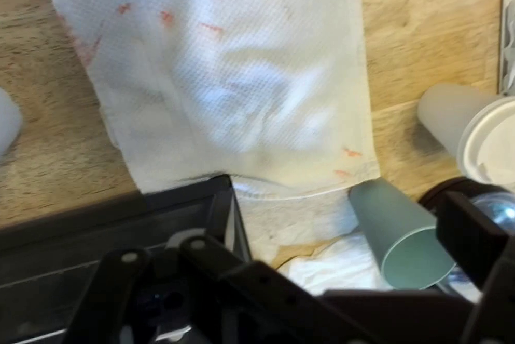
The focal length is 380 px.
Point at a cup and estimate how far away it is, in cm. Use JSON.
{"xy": [492, 129], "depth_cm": 34.6}
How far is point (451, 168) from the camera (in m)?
0.52
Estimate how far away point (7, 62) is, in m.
0.34
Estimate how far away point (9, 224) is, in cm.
42.4
